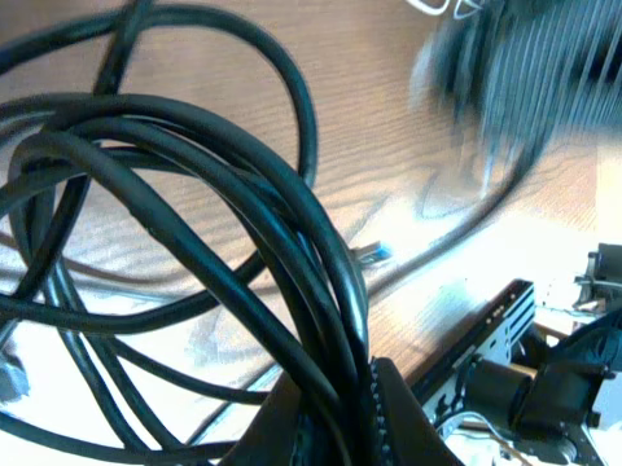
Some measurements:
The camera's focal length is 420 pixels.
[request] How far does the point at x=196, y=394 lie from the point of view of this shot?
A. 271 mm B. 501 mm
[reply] A.
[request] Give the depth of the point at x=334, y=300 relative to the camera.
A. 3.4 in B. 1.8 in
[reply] A.
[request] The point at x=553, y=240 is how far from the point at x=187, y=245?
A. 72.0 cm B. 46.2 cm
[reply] A.
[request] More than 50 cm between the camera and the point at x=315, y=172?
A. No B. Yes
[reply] A.
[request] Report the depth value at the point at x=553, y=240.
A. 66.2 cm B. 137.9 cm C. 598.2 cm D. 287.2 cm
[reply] A.
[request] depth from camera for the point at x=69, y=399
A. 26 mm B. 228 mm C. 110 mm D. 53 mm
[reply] B.
